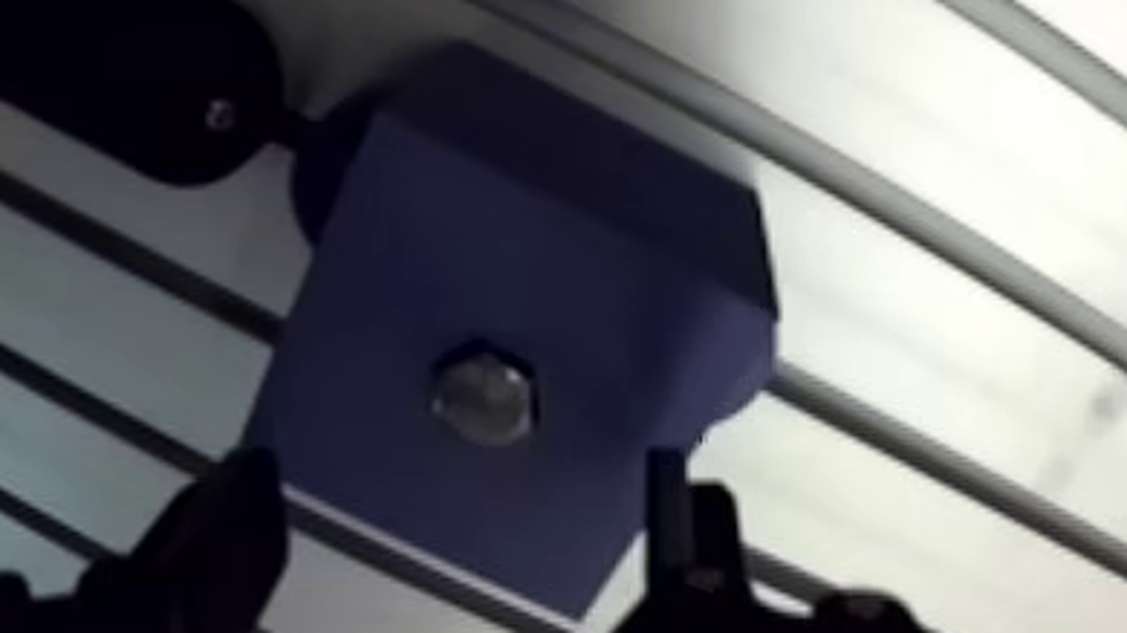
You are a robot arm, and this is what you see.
The small pale metallic bolt at (481,385) is roughly 18 mm across.
The small pale metallic bolt at (481,385) is at a depth of 187 mm.
